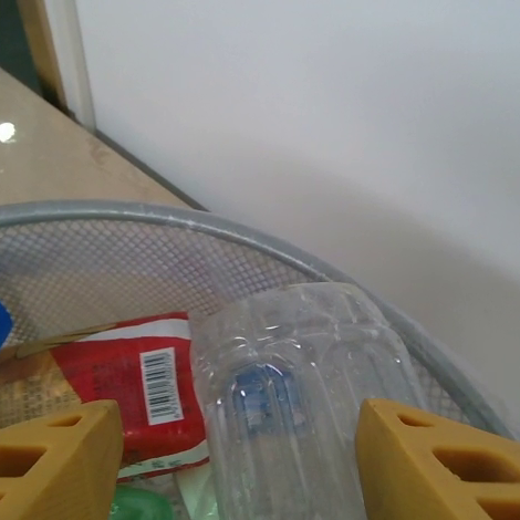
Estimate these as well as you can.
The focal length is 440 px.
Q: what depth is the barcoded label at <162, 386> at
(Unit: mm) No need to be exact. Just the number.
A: 158
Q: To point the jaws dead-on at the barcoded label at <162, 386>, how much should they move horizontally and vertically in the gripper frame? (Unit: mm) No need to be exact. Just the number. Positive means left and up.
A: [29, -39]
